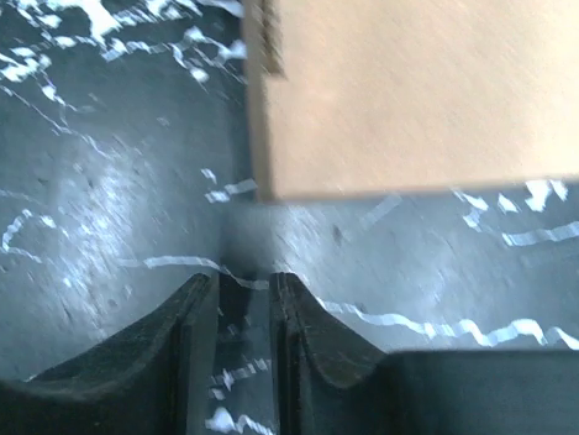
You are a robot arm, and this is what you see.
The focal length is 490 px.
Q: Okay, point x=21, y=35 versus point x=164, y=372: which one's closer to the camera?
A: point x=164, y=372
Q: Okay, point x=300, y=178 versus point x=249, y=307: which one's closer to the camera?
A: point x=300, y=178
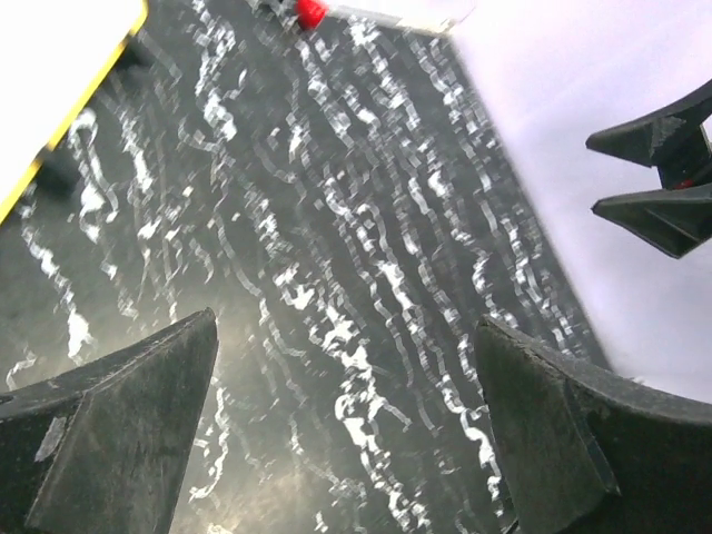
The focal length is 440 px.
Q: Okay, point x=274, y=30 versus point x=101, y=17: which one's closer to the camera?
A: point x=101, y=17
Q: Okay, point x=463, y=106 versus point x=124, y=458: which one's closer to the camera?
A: point x=124, y=458
